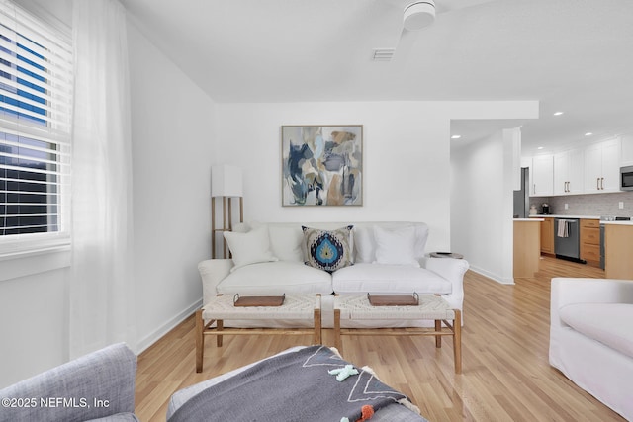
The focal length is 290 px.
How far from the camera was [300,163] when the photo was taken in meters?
3.72

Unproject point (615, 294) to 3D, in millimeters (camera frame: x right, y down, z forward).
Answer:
(1926, 535, 1861)

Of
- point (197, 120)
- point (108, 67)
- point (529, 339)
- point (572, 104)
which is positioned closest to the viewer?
point (108, 67)

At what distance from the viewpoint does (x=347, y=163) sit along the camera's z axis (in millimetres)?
3705

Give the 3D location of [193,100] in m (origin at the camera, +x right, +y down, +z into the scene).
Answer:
(-1.34, -1.20, 3.14)

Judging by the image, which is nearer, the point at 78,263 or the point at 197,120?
the point at 78,263

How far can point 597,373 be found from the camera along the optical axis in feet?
5.28

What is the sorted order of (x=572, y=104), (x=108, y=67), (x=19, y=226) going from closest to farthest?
(x=19, y=226), (x=108, y=67), (x=572, y=104)

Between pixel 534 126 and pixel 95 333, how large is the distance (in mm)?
6101

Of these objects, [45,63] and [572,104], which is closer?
[45,63]

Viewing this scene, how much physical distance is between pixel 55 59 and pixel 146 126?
29.0 inches

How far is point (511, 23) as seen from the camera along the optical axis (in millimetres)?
2125

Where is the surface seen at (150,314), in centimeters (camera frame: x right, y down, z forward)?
(-135, 85, 236)

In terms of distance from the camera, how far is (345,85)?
10.6ft

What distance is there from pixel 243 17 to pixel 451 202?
511cm

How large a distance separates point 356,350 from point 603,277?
4.91 m

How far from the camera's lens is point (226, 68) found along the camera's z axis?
2.84 metres

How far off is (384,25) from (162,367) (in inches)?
115

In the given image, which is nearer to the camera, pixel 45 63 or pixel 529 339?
pixel 45 63

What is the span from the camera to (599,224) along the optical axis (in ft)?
18.0

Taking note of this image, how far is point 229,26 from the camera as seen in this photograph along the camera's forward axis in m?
2.16

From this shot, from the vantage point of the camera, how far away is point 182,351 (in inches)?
87.7

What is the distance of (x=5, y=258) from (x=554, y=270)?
22.7ft
